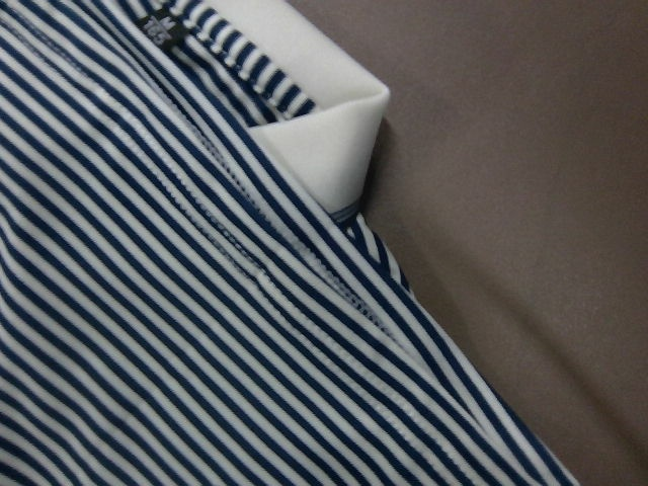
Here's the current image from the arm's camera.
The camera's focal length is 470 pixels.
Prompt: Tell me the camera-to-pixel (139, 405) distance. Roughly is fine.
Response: 16 cm from the camera.

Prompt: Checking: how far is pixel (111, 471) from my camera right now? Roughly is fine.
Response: It's about 15 cm away.

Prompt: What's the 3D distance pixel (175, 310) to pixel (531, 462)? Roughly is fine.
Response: Just about 13 cm.

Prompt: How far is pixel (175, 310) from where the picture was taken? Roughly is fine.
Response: It's about 16 cm away.

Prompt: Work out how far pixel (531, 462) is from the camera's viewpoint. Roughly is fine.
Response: 15 cm, roughly.

